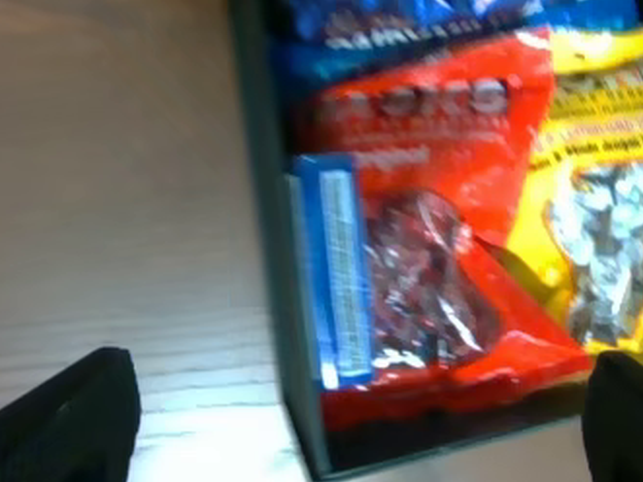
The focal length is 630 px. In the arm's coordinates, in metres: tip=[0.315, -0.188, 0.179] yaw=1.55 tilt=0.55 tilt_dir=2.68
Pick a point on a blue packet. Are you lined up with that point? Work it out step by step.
Blue packet: pixel (327, 214)
Going straight down, the gripper lands at: (243, 248)
Gap right in the picture ~ 0.020 m
Gap up in the picture ~ 0.019 m
Picture right, in the arm's axes = (cos(yaw), sin(yaw)) = (cos(1.55), sin(1.55)) = (0.021, 1.000)
Picture up, in the arm's axes = (-sin(yaw), cos(yaw)) = (-1.000, 0.021)
Move = gap right * picture right + gap up * picture up = 0.020 * (0.021, 1.000) + 0.019 * (-1.000, 0.021) = (-0.019, 0.020) m
New position = tip + move = (0.315, -0.188) + (-0.019, 0.020) = (0.296, -0.168) m
Distance to move = sqrt((-0.019)**2 + 0.020**2) = 0.028 m
Lined up (within 0.02 m)? 0.028 >= 0.02, so no
